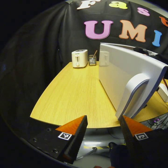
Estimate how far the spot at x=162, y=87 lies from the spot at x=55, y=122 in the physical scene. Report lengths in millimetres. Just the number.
612

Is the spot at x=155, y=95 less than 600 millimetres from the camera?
yes

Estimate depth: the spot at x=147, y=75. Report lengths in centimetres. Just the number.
9.3

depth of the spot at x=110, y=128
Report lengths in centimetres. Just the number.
21.3

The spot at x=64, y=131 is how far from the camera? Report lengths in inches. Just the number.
3.2

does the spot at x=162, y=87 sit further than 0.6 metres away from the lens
no

